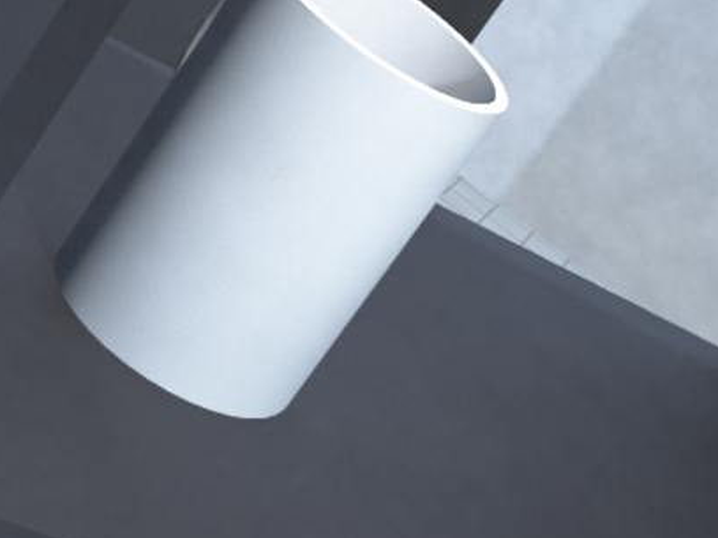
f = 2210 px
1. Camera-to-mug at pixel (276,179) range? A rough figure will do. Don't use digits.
Fifty-two centimetres
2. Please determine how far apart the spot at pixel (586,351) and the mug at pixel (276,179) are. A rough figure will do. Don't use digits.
Twenty-four centimetres
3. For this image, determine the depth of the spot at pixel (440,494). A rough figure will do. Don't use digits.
Fifty-eight centimetres
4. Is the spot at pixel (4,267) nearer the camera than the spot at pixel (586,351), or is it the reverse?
The spot at pixel (4,267)
